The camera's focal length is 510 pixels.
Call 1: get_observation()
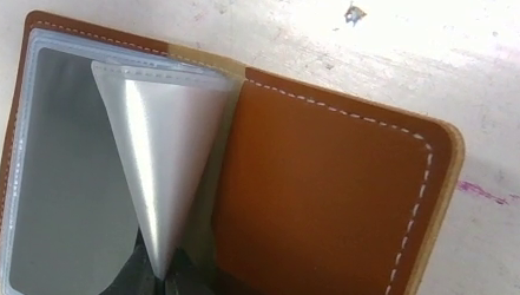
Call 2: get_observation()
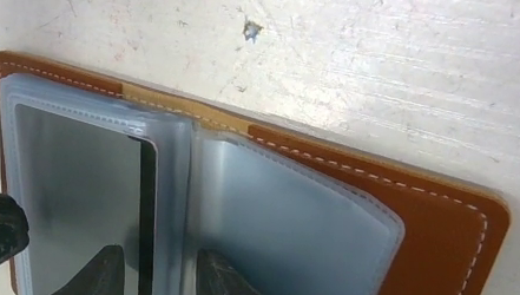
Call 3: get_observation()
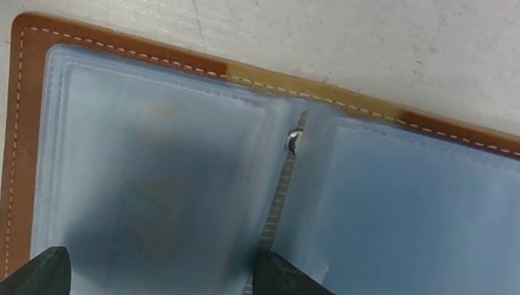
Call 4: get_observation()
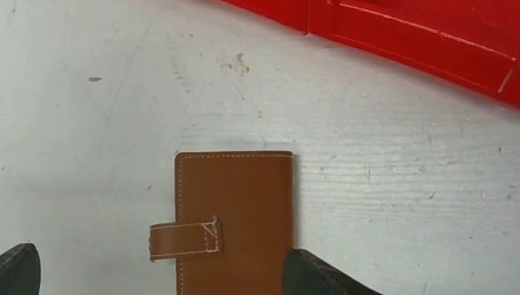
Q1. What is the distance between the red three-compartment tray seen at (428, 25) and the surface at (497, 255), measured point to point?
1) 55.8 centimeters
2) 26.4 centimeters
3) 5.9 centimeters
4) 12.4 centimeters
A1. 4)

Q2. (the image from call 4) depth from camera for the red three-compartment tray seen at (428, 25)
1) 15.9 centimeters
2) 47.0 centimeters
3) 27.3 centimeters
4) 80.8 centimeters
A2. 3)

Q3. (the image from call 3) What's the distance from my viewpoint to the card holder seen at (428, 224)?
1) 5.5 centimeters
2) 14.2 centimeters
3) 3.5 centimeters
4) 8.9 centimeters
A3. 2)

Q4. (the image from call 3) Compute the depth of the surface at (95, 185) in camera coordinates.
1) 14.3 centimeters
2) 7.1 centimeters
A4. 1)

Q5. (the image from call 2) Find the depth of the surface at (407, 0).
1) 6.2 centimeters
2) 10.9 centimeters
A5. 2)

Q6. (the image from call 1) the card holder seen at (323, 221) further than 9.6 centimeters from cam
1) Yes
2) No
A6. 1)

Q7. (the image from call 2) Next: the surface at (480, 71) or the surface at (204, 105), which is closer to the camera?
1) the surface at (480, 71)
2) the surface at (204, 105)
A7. 1)

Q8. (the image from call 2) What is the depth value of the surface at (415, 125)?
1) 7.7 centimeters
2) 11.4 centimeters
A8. 2)

